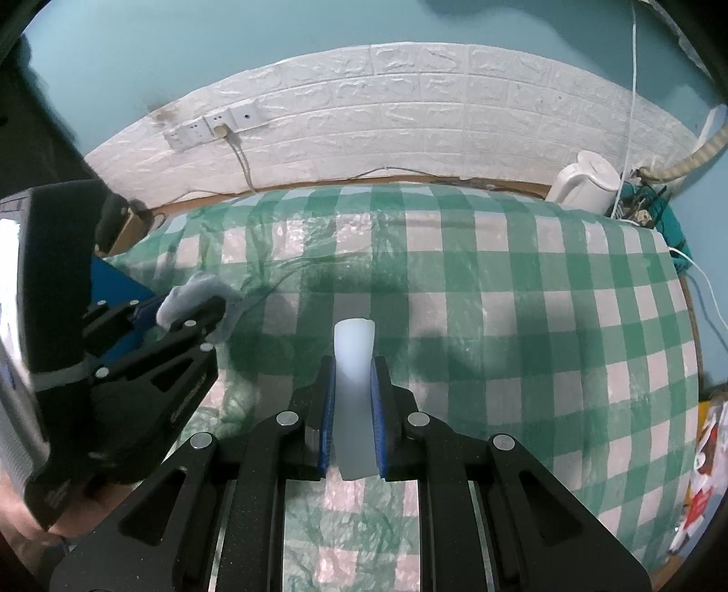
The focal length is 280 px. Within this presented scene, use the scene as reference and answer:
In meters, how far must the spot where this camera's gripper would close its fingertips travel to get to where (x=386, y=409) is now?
0.051

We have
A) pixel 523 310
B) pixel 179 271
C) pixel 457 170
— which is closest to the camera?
pixel 523 310

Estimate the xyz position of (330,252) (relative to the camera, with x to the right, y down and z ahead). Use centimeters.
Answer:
(-1.9, -3.6, 23.6)

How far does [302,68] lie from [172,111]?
392 millimetres

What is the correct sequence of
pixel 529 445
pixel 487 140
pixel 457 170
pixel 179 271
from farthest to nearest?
pixel 457 170 > pixel 487 140 > pixel 179 271 > pixel 529 445

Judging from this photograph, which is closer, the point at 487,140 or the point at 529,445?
the point at 529,445

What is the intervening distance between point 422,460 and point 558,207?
26.5 cm

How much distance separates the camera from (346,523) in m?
0.155

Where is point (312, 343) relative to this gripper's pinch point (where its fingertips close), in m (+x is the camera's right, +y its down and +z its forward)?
(-0.033, 0.001, 0.088)

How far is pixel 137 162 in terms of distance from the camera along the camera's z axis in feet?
2.234

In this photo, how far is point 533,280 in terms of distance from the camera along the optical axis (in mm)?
201

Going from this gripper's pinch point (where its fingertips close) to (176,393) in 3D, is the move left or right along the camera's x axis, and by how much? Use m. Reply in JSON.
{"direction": "left", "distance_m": 0.069}

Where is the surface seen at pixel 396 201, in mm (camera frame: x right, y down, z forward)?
(38, -82, 233)

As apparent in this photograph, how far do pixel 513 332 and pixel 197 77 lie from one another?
0.784 meters

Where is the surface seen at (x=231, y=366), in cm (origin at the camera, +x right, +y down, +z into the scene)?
(-10.1, 6.0, 21.5)

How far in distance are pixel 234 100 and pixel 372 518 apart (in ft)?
2.598

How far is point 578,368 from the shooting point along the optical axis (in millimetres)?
170

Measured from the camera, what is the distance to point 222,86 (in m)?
0.479

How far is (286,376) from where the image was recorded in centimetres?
20.9

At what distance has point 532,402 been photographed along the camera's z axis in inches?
6.74

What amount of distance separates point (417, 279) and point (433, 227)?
4.6cm

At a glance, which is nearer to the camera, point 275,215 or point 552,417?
point 552,417

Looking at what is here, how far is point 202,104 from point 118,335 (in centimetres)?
68.9

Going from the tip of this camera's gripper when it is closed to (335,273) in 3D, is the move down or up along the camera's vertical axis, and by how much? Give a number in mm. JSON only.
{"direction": "up", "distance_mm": 54}

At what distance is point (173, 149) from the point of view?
2.121 ft

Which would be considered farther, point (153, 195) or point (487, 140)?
point (153, 195)

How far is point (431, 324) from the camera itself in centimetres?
20.8
